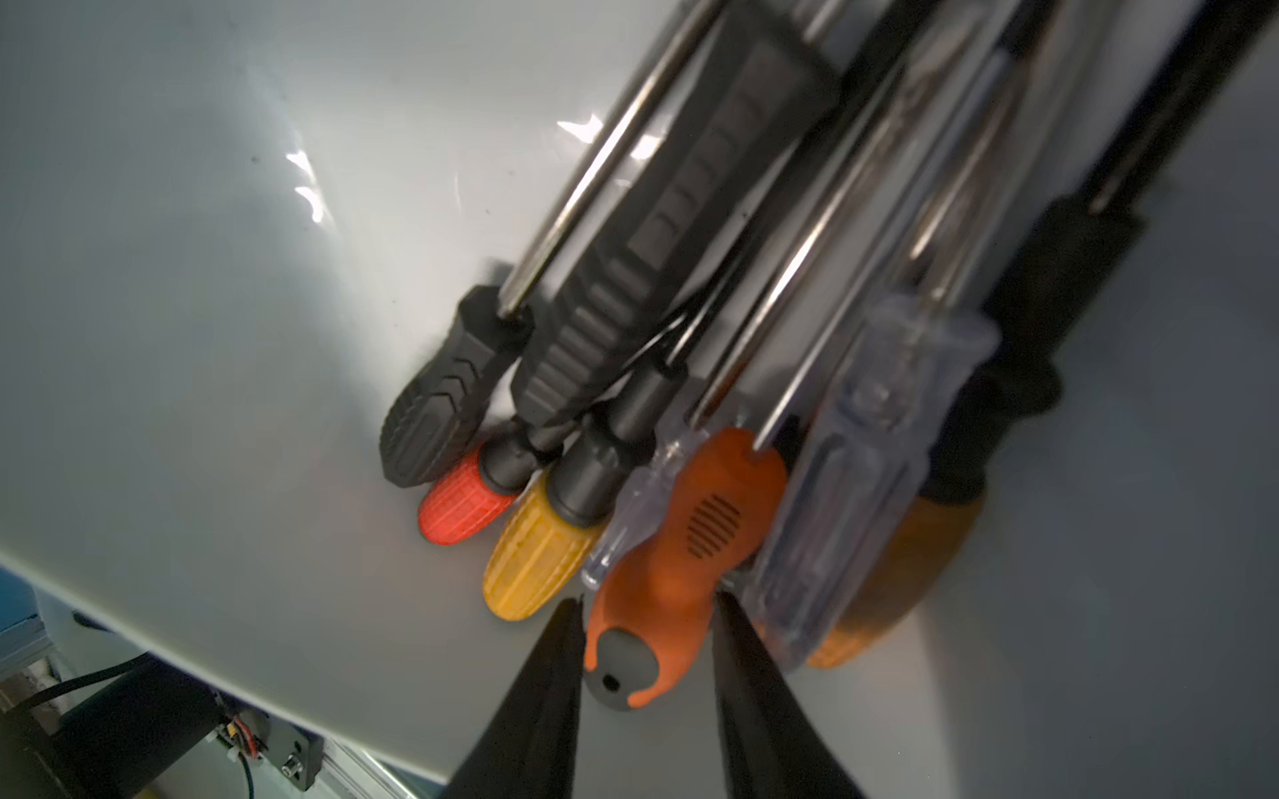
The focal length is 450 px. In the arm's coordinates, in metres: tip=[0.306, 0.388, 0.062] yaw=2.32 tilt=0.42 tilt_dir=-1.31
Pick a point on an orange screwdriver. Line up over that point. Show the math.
Orange screwdriver: at (692, 534)
Spot straight below the gripper: (670, 624)
Offset right in the image ≈ 0.004 m
Offset up in the image ≈ 0.019 m
Image right, in the arm's axes = (cos(yaw), sin(yaw)) = (cos(2.32), sin(2.32)) = (-0.681, 0.732)
Image up, in the arm's axes = (-sin(yaw), cos(yaw)) = (-0.732, -0.681)
Move = offset right × image right + offset up × image up = 0.004 × (-0.681, 0.732) + 0.019 × (-0.732, -0.681) = (-0.017, -0.010) m
Target = tip + move = (0.306, 0.388) + (-0.017, -0.010) = (0.289, 0.378) m
Distance to move = √((-0.017)² + (-0.010)²) = 0.01972 m
Lined up before the move (within 0.02 m)? 0.01972 < 0.02, so yes
